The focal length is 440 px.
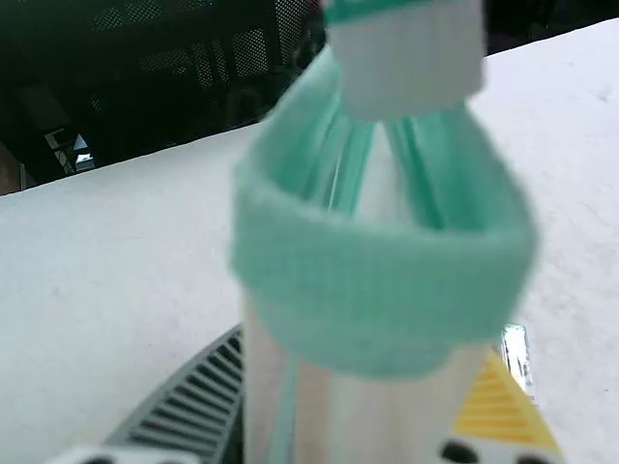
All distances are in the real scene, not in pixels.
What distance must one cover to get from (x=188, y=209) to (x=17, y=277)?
0.477ft

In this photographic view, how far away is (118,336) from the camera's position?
0.990 feet

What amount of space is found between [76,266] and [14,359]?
8.4cm

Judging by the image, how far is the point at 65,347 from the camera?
0.988 feet

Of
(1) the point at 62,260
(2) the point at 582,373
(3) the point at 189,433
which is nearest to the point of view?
(3) the point at 189,433

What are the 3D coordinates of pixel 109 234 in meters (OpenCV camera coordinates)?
(-0.174, 0.000, 0.381)

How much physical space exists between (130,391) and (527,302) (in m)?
0.255

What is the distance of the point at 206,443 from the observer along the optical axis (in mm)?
77

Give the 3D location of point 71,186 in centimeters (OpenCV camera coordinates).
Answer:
(-24.1, -4.9, 44.1)

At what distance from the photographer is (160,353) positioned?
287 mm

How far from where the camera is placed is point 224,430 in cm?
8.0

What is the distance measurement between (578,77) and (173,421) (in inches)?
21.06

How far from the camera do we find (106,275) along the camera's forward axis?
1.135ft

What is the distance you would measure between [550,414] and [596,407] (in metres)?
0.025

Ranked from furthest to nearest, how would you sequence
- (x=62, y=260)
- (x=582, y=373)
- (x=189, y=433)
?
1. (x=62, y=260)
2. (x=582, y=373)
3. (x=189, y=433)

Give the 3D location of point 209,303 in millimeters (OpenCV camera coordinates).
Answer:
(-72, 49, 312)

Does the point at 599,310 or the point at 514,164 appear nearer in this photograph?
the point at 599,310

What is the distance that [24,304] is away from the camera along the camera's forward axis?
335 millimetres

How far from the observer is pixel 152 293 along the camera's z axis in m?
0.326

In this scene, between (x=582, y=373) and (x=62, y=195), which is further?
(x=62, y=195)

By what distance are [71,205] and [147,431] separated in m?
0.401

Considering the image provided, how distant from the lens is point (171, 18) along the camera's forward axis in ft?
1.706
